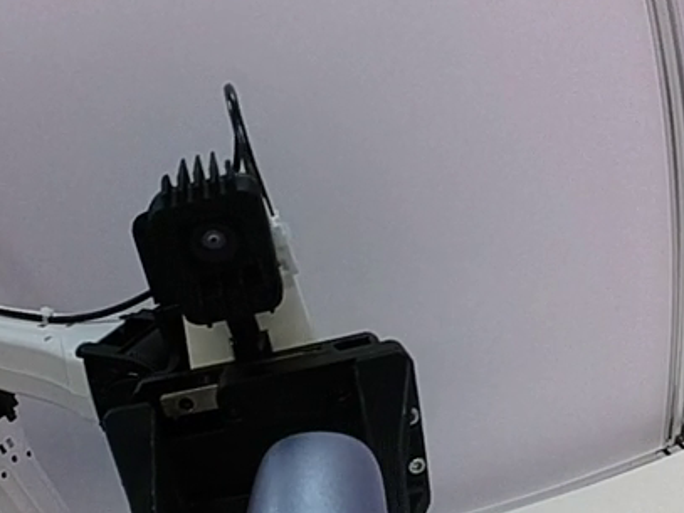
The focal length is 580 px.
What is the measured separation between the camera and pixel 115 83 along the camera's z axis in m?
0.565

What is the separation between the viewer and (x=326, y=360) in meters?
0.201

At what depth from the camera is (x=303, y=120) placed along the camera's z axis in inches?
23.57

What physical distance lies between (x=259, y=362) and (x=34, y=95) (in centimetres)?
51.0

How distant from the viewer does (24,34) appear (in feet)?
1.763

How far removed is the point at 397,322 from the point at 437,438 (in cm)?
17.4

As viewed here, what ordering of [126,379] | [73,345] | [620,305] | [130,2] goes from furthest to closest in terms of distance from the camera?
[620,305] → [130,2] → [73,345] → [126,379]

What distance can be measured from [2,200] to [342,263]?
1.311 feet

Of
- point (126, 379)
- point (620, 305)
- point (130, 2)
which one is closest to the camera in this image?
point (126, 379)

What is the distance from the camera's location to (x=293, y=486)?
0.299 feet

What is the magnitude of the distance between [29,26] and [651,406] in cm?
95.6

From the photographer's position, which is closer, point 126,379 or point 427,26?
point 126,379

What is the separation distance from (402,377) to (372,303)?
0.464 metres

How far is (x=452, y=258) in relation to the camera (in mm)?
654

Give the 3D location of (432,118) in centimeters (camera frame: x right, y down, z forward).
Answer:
(10.0, -15.1, 61.4)

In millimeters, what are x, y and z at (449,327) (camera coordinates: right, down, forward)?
(129, 83, 673)

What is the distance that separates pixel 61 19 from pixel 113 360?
1.430 feet

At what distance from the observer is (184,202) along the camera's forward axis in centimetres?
16.7

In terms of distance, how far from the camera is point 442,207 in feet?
2.096

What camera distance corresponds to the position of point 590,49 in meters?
0.617

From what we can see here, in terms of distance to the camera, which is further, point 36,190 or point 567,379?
point 567,379

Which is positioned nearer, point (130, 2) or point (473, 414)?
point (130, 2)

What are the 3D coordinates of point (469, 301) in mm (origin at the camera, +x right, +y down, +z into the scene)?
(152, 53, 670)
